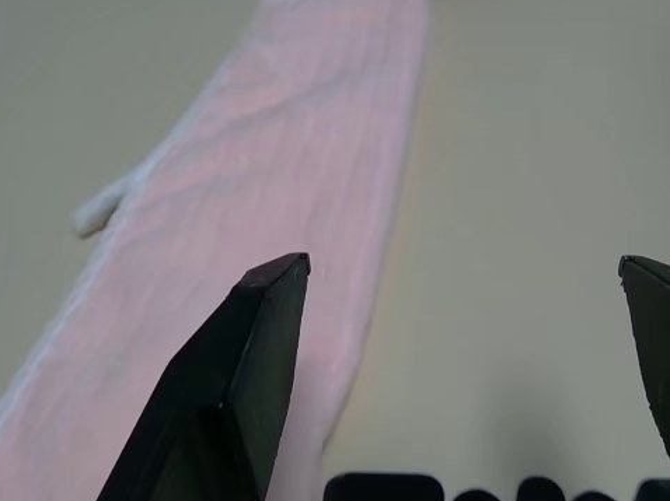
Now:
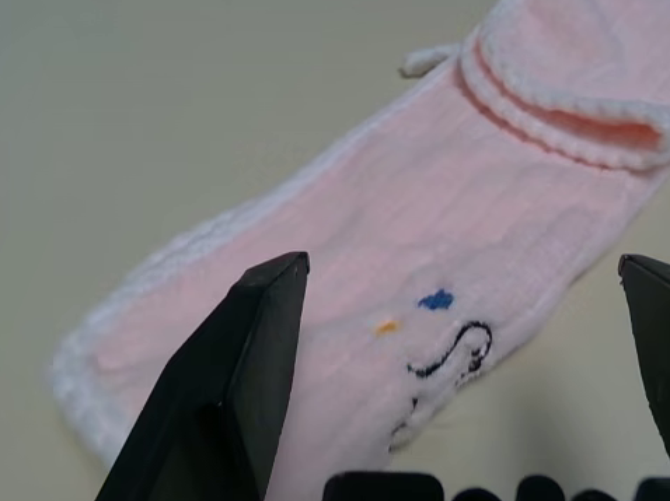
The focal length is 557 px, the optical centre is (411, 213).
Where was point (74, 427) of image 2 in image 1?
out of view
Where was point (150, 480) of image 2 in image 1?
on the gripper
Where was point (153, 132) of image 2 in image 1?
out of view
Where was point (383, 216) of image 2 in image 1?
[210, 296]
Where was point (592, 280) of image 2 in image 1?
[420, 280]
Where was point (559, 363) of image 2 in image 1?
[414, 371]
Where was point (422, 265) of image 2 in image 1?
hidden
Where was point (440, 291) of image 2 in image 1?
hidden
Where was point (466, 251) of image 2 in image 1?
hidden
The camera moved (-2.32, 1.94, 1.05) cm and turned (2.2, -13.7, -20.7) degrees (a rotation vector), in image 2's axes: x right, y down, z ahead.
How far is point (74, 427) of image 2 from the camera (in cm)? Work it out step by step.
Match in image 1: out of view, so can't triangulate
Depth ≈ 16.0 cm
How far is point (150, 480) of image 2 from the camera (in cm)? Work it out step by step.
Match in image 1: it moves with the camera, so can't triangulate
Depth ≈ 6.4 cm
